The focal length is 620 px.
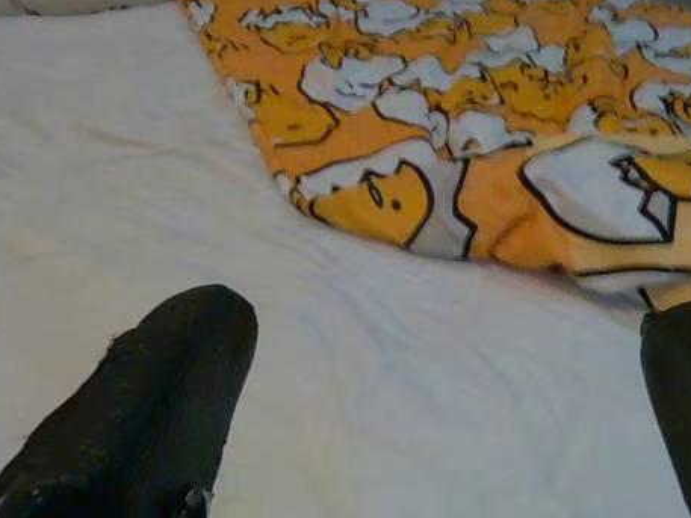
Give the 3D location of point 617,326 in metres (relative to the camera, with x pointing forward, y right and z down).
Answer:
(0.410, 0.187, 0.047)

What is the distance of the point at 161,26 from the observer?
953mm

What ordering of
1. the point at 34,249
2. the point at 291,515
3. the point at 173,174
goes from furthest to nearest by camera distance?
the point at 173,174, the point at 34,249, the point at 291,515

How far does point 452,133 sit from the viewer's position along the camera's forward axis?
607 millimetres

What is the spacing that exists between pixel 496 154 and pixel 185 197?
0.272 m

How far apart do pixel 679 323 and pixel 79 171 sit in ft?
1.973

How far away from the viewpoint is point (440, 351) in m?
0.401

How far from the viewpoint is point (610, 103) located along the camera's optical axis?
2.120 feet

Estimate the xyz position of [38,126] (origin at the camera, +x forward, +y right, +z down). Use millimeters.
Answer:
(682, -321, -139)

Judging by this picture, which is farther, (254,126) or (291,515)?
(254,126)

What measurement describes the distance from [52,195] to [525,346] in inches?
16.75

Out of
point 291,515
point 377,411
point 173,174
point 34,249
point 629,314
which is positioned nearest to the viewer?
point 291,515

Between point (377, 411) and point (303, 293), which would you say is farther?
point (303, 293)

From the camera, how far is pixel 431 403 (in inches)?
14.39

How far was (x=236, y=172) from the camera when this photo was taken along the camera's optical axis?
1.950ft

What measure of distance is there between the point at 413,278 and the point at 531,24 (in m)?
0.669

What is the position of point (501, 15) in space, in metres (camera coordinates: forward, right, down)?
(0.999, 0.253, -0.395)

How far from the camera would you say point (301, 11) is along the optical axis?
98.2 cm

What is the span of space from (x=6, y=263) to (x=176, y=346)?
0.469m

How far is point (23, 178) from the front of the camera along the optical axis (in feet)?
1.943

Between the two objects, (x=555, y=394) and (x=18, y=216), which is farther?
(x=18, y=216)

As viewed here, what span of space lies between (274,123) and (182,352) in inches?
23.29

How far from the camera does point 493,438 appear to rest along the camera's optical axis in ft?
1.127
